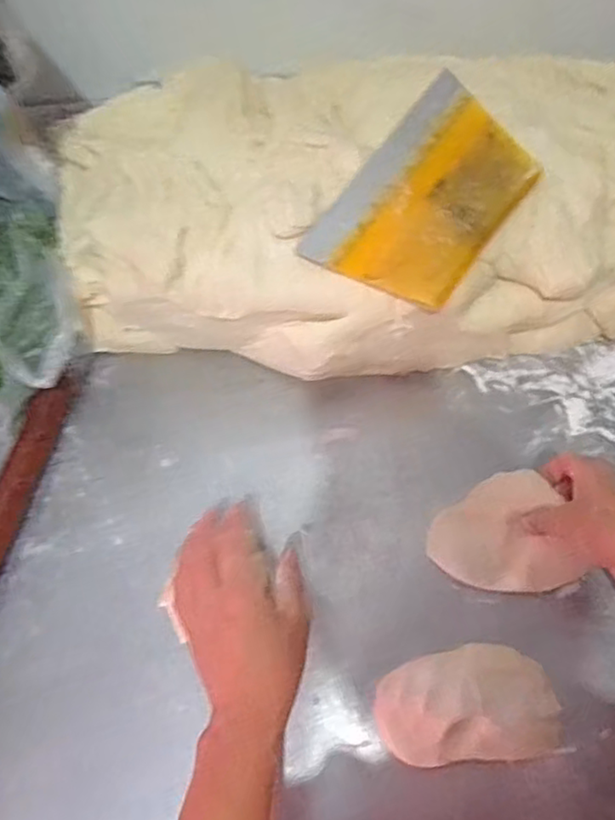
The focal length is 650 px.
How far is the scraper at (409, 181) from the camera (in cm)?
54.4
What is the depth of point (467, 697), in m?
0.492
